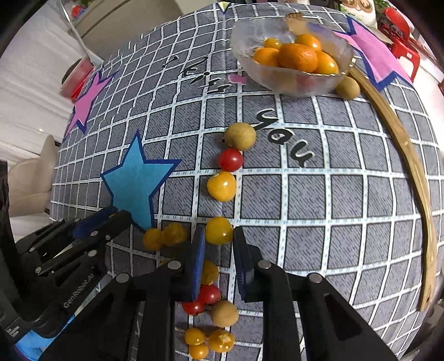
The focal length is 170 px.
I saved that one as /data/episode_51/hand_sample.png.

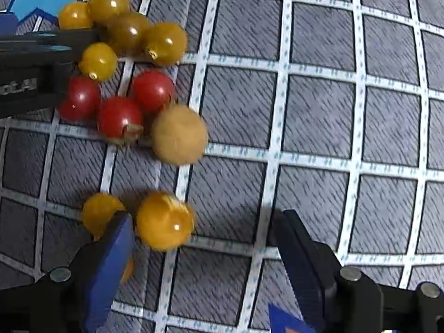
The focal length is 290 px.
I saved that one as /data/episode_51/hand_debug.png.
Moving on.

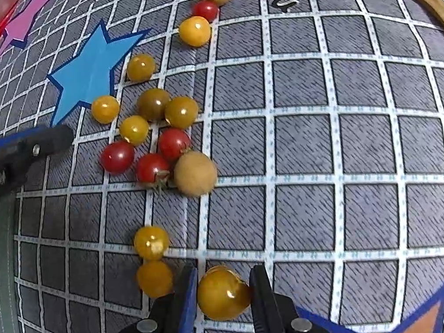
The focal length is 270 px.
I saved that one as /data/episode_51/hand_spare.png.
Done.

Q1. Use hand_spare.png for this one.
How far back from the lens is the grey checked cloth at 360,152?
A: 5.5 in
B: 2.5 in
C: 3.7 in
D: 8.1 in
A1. A

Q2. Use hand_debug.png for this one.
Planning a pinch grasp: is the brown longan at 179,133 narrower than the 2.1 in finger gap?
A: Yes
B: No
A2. A

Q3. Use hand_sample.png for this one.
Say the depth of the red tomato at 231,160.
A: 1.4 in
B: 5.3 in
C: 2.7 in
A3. B

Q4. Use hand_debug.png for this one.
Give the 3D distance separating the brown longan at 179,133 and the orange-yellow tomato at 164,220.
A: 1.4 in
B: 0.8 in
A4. A

